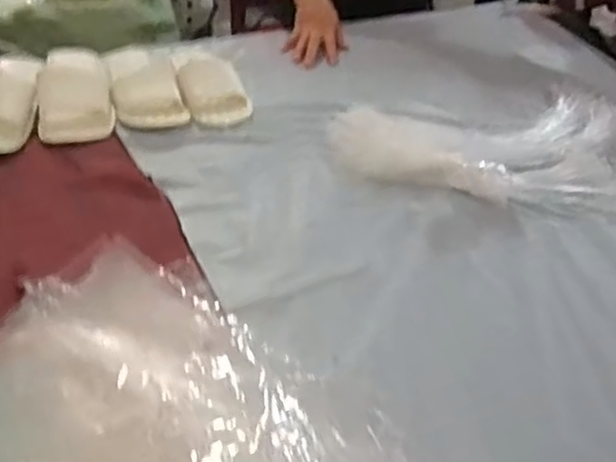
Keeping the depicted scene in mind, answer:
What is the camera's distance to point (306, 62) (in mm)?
1047

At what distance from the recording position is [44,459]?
49.5 cm

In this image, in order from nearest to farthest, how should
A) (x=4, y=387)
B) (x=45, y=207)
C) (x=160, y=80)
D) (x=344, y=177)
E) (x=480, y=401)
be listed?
(x=4, y=387) < (x=480, y=401) < (x=45, y=207) < (x=344, y=177) < (x=160, y=80)

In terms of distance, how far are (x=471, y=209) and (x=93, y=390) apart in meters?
0.491

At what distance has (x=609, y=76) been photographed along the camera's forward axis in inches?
42.93

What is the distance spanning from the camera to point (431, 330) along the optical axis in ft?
2.219

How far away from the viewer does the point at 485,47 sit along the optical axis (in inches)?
44.72

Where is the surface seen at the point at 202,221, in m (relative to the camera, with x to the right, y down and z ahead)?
(-0.120, -0.010, 0.761)

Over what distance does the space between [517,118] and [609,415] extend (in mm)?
480

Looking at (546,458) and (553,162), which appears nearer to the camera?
(546,458)

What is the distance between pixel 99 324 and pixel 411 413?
0.941 ft

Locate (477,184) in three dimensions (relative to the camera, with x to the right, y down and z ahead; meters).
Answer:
(0.204, -0.056, 0.803)

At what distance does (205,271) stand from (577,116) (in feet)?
1.900

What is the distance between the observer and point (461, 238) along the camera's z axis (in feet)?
2.533

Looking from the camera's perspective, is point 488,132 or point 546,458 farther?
point 488,132

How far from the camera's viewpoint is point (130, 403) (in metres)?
0.497

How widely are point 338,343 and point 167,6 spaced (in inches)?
35.22

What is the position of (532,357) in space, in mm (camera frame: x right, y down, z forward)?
(226, 127, 665)

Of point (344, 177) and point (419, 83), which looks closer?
point (344, 177)

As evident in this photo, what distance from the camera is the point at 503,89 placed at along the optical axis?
1.036 metres

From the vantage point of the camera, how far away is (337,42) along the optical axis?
3.590 feet

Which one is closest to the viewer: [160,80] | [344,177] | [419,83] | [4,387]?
[4,387]

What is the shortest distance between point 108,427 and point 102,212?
0.340 meters
